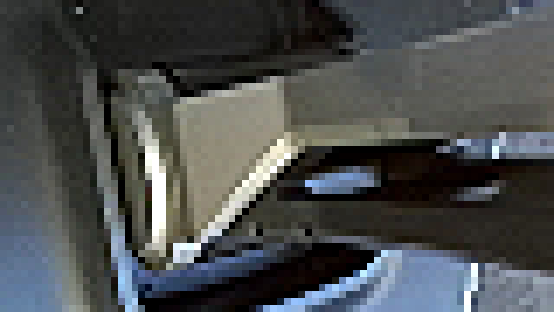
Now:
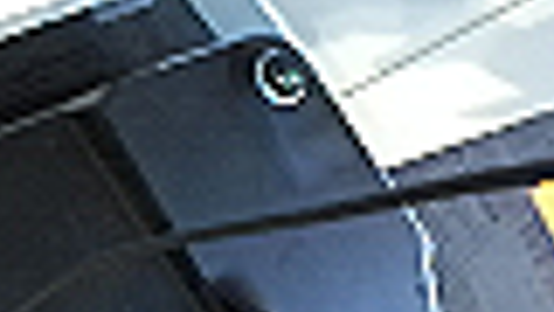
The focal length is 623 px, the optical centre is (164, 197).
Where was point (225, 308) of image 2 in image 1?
[306, 8]
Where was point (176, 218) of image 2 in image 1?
out of view
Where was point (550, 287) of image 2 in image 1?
out of view
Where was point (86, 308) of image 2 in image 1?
out of view
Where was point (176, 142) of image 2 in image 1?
out of view
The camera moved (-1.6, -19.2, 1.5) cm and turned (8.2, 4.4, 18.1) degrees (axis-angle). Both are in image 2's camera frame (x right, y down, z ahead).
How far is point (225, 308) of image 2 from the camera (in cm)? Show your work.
Match in image 1: (306, 8)
Lens distortion: small
With the camera's turn undone = (306, 8) rotated by (-8.2, -4.4, -18.1) degrees = (204, 77)
Parallax in y = 77 − 308 = -231 px
Pixels from centre = 77 − 197 = -120 px
Depth = (focal length × move down − pixels from centre × move ahead) / parallax = (623 × (-19.2) − (-120) × 1.5) / (-231) = (-11961.6 − (-180)) / (-231) = -11781.6 / (-231) = 51.0 cm
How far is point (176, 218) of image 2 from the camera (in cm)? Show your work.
Match in image 1: out of view, so can't triangulate
Depth ≈ 51.9 cm
